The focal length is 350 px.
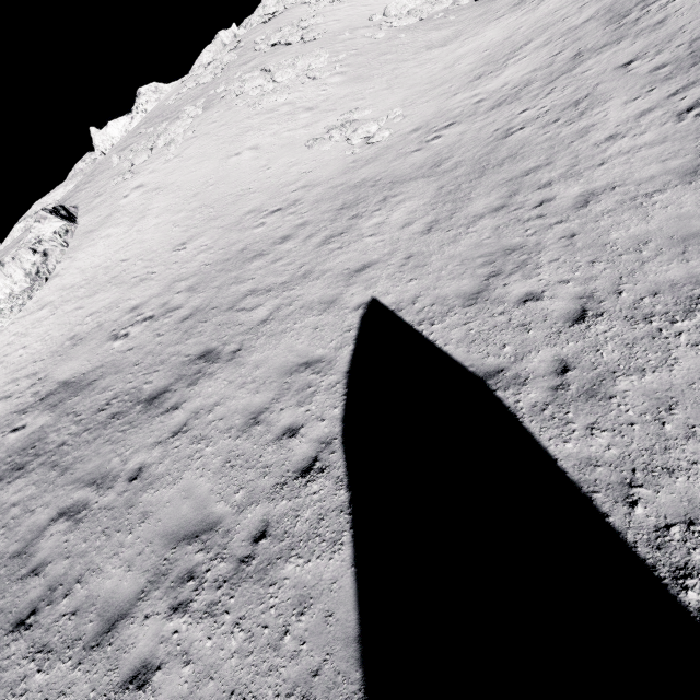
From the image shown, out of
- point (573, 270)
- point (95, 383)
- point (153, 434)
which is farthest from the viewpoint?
point (95, 383)

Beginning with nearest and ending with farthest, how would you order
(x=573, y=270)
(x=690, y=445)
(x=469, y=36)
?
(x=690, y=445), (x=573, y=270), (x=469, y=36)

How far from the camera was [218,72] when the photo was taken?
32219 millimetres

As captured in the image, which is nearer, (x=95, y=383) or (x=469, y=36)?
(x=95, y=383)

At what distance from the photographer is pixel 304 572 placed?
17.0 feet

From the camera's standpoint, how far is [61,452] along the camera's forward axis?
1009 cm

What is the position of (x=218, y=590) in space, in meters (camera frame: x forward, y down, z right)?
(5.48, 3.76, -2.06)

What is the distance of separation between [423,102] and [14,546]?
955 inches

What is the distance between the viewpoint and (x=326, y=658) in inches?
170

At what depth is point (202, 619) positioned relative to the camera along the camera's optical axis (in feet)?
17.2

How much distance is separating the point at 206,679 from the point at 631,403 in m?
7.08

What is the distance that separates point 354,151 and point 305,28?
26.6 m

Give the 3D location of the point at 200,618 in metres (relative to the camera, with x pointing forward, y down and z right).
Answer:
(5.26, 4.03, -2.24)

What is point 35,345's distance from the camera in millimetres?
17156

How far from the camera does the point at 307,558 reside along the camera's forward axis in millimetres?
5328

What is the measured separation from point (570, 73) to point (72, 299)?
25.9 m

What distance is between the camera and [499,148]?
1295 centimetres

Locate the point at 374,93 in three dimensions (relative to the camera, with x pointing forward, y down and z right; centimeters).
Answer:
(2178, -1596, 153)

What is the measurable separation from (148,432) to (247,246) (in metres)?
9.26

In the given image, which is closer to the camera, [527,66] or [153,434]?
[153,434]

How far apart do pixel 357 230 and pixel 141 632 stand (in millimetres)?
12272

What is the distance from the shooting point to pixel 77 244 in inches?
904
